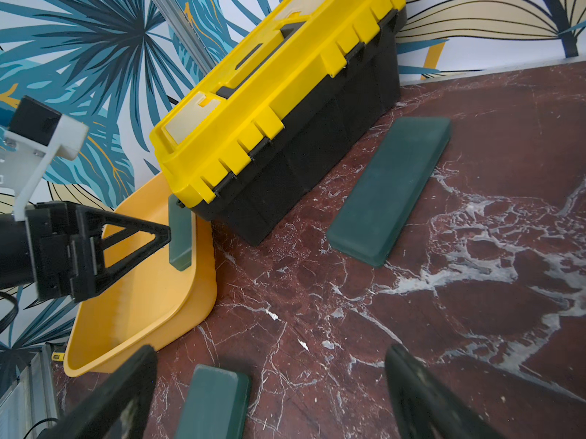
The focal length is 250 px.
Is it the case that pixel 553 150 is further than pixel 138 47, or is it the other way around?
pixel 138 47

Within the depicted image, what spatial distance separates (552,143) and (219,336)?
426mm

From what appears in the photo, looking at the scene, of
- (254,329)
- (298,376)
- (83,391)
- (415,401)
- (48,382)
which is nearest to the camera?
(415,401)

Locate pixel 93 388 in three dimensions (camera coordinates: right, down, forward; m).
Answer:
(-0.325, 0.257, 0.373)

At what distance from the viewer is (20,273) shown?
0.171 metres

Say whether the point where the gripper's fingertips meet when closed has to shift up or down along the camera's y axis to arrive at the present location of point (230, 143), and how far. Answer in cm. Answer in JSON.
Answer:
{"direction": "up", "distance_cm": 12.8}

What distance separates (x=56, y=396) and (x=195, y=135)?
512 millimetres

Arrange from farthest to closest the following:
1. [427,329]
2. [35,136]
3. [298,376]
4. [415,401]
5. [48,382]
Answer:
[48,382] > [298,376] > [427,329] > [35,136] > [415,401]

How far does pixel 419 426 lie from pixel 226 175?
258 mm

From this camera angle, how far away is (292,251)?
34.8 cm

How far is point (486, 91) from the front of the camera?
0.352 metres

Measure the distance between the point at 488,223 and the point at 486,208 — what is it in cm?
1.7

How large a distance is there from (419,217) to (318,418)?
22.1 centimetres

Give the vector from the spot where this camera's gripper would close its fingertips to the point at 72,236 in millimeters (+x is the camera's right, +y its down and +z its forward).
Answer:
(-153, -38, 71)

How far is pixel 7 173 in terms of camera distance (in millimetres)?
177

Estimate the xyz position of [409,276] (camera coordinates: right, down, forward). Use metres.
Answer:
(0.118, 0.055, 0.269)

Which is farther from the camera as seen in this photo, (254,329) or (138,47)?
(138,47)

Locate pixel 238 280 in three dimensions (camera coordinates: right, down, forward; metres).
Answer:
(-0.082, 0.085, 0.362)

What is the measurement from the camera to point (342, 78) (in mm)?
316

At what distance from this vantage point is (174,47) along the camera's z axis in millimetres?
593

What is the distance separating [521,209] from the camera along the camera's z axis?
26.0cm

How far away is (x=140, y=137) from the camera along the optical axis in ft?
1.871

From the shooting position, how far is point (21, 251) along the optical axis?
16.9cm

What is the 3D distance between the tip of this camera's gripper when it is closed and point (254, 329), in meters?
0.233

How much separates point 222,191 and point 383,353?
23.0 cm

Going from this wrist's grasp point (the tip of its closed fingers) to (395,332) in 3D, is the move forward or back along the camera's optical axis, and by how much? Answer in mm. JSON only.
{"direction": "forward", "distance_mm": 152}

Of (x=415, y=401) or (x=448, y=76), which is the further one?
(x=448, y=76)
